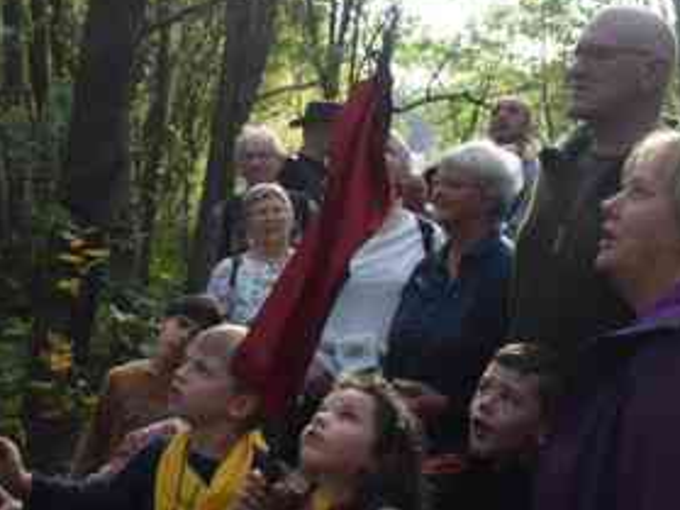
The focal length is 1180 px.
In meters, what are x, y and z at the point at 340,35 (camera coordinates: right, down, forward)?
(-0.01, -4.32, 23.19)

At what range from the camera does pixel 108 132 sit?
5515 millimetres

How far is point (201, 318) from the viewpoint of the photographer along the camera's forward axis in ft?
14.0

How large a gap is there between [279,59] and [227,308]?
71.6 ft

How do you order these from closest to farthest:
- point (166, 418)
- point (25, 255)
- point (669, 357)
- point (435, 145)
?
point (669, 357) → point (166, 418) → point (25, 255) → point (435, 145)

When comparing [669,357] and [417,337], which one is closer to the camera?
[669,357]

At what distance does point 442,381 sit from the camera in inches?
153

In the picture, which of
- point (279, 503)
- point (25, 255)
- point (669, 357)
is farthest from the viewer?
point (25, 255)

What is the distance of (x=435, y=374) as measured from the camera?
3.90 metres

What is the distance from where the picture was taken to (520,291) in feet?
11.6

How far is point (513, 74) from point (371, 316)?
31651 mm

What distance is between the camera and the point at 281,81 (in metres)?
33.6

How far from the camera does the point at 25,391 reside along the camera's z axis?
17.5 feet

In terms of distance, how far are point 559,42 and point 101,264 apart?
29.2 m

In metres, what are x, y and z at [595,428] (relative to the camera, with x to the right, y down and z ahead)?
(0.46, 0.31, 2.20)

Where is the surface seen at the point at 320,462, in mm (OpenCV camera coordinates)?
(-51, 509, 2932)

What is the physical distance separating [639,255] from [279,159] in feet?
13.8

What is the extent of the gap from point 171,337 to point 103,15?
1.81 metres

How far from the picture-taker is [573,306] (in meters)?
3.28

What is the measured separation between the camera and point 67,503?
3.04 meters

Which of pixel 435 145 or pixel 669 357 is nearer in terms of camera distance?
pixel 669 357

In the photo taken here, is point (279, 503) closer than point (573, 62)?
Yes

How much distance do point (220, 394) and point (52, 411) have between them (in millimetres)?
2136
